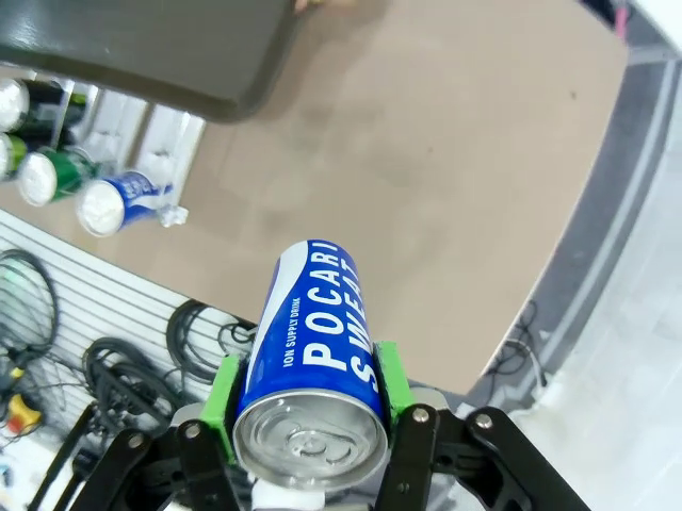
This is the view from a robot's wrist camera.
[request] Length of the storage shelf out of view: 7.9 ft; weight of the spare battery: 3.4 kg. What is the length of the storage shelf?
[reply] The storage shelf is 7.9 ft long.
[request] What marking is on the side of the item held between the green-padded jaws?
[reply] White "POCARI SWEAT" lettering
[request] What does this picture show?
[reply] A robotic-style gripper is holding a blue and white drink can near a brown table with a tray and a rack of other cans.
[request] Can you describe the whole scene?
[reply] A gripper with black arms and green pads holds a drink over the edge of a tan tabletop. A dark tray and a rack holding more drinks sit toward the upper left. Coiled black cables lie on a ridged white surface at the lower left, and a pale floor is visible on the right.
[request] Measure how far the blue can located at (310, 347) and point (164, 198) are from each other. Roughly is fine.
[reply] approx 349 mm
